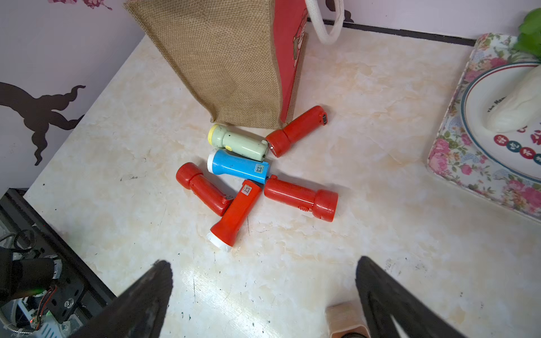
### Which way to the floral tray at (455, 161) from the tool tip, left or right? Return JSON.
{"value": "right"}

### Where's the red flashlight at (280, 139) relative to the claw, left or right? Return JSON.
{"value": "right"}

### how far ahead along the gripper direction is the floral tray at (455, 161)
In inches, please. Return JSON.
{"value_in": 8.6}

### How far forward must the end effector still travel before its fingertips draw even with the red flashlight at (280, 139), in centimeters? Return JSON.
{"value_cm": 26.7}

